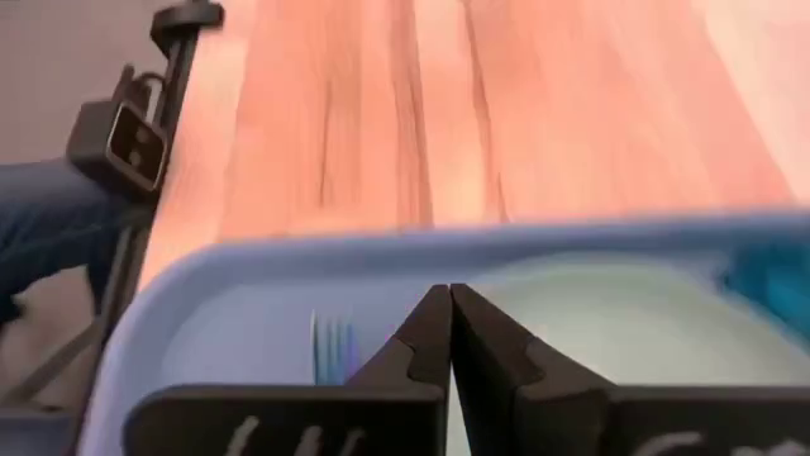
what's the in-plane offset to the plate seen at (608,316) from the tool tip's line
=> Translate 9.7 centimeters to the right and 6.5 centimeters down.
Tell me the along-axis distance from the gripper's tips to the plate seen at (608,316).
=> Still 9.3 centimeters.
